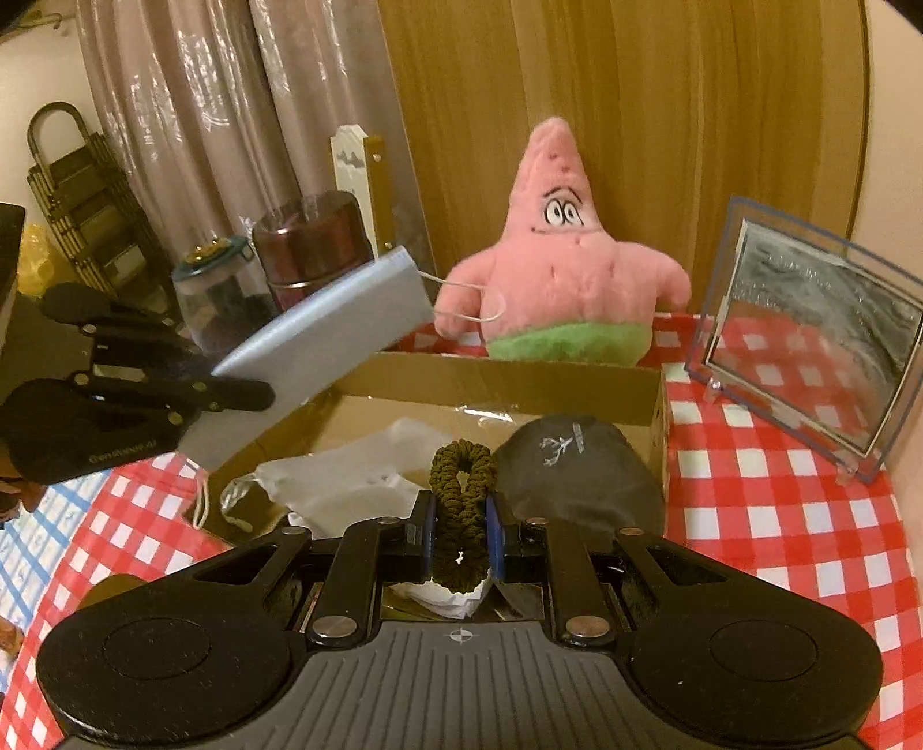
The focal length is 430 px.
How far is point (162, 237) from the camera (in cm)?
162.7
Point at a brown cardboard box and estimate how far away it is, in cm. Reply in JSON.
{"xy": [476, 399], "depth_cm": 38.4}
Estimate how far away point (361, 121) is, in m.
1.09
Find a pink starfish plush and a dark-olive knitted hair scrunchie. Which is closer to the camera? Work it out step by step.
Pink starfish plush: at (581, 295), depth ~ 31.6 cm
Dark-olive knitted hair scrunchie: at (460, 511), depth ~ 12.6 cm
Depths: 12.6 < 31.6
Answer: dark-olive knitted hair scrunchie
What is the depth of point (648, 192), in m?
0.37
